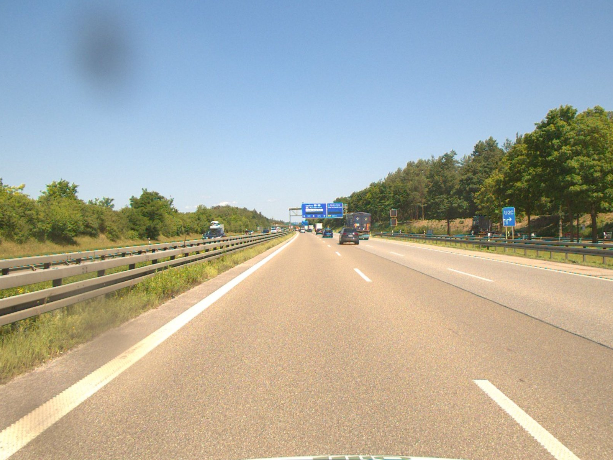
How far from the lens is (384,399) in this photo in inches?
215

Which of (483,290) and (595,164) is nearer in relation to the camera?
(483,290)

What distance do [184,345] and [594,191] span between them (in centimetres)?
5003

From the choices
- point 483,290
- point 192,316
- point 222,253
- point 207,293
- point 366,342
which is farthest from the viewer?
point 222,253

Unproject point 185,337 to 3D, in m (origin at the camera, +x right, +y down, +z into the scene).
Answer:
(-1.68, 1.41, 8.66)

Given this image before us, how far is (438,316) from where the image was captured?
10765mm

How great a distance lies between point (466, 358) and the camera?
7191 millimetres

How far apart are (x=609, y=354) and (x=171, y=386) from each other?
521 cm

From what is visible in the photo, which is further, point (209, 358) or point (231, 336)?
point (231, 336)

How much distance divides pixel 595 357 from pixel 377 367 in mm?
2769

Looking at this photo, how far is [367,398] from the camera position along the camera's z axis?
5626 mm

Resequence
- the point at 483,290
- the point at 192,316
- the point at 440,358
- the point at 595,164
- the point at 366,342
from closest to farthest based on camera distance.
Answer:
the point at 440,358, the point at 366,342, the point at 192,316, the point at 483,290, the point at 595,164

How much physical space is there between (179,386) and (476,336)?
15.1ft

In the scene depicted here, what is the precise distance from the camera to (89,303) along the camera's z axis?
10.4m

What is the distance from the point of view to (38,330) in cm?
759

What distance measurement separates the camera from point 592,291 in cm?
1467

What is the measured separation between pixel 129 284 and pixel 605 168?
4449 centimetres

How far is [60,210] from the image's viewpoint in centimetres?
7454

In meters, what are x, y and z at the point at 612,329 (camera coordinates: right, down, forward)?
(4.70, 1.45, 9.33)

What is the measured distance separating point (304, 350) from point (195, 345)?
1435 millimetres

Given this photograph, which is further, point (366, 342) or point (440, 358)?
point (366, 342)

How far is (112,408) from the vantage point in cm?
518

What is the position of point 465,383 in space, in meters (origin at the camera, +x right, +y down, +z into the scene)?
(1.59, 1.46, 6.15)
